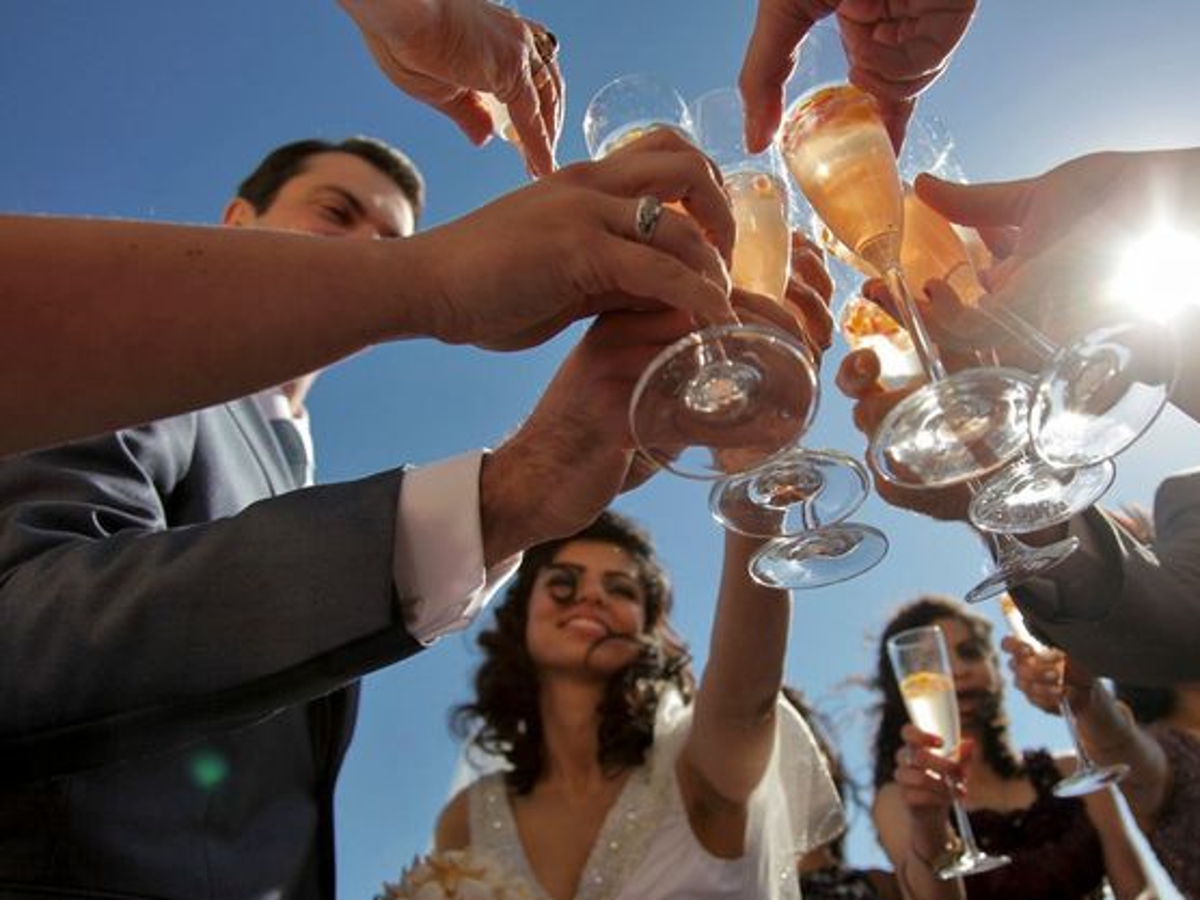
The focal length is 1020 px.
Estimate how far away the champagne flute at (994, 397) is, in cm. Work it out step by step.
Opposite edges: (877, 151), (1103, 497)
True size: about 21.4 cm
Size in the image = sqrt((1103 - 877)^2 + (497 - 151)^2) = 413 px
Distance = focal length * true size / size in the image = 1020 * 21.4 / 413 = 52.9 cm
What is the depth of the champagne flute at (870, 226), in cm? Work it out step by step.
Opposite edges: (849, 83), (966, 484)
True size: about 19.5 cm
Size in the image = sqrt((966 - 849)^2 + (484 - 83)^2) = 418 px
Distance = focal length * true size / size in the image = 1020 * 19.5 / 418 = 47.6 cm
